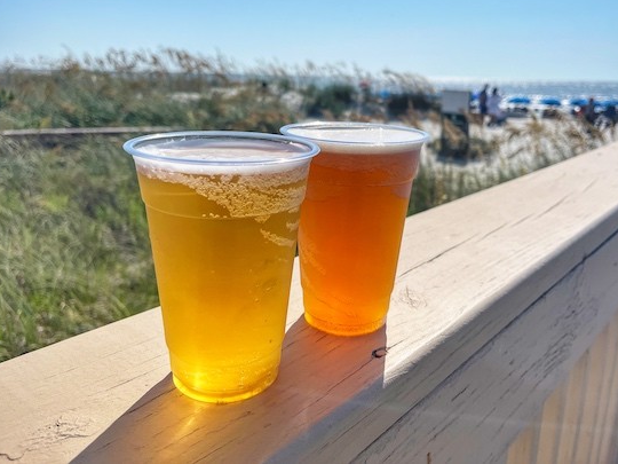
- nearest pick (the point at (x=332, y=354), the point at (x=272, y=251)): The point at (x=272, y=251).
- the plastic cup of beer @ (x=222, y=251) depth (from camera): 403 mm.
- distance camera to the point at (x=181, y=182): 394 mm.
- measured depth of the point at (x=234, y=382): 440 mm.
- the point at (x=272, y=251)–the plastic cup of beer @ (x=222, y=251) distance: 28 mm.
